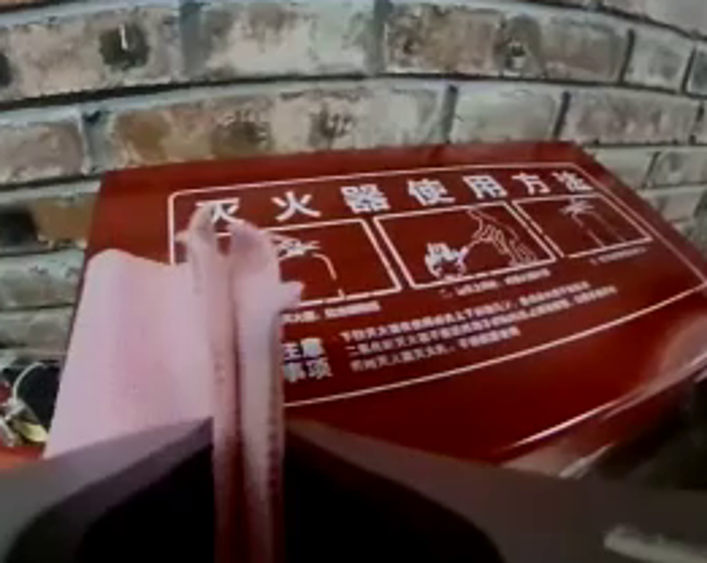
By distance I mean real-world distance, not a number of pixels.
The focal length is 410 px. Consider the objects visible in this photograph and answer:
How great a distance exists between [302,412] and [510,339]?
0.091 metres

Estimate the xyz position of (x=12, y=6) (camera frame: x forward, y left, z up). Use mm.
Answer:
(139, 177, 151)

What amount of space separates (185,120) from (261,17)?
3.12 inches

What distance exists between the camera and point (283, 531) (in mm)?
104

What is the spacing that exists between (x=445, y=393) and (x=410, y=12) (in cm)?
22.4

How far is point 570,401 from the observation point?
15.8 centimetres

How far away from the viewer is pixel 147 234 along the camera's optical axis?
0.573 feet

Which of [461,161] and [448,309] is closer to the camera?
[448,309]

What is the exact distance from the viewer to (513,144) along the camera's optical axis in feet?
0.997

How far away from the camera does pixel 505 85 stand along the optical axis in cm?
29.8

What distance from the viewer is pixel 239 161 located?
0.755 feet

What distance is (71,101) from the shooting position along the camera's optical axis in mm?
189

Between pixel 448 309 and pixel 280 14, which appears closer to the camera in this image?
pixel 448 309

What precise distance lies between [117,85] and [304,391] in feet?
0.662

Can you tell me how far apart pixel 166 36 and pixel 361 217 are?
0.152m

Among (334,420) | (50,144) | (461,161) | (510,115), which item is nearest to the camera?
(334,420)

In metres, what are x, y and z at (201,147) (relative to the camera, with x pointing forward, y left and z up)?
(0.243, 0.096, 0.088)

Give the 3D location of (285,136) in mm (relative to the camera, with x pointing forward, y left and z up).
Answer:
(262, 42, 97)

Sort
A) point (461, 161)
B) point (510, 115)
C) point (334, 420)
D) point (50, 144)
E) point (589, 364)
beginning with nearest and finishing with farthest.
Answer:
1. point (334, 420)
2. point (589, 364)
3. point (50, 144)
4. point (461, 161)
5. point (510, 115)

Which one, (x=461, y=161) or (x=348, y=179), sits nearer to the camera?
(x=348, y=179)

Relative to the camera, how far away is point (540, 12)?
0.267m

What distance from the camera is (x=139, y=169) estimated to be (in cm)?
20.9

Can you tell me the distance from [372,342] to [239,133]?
0.167m
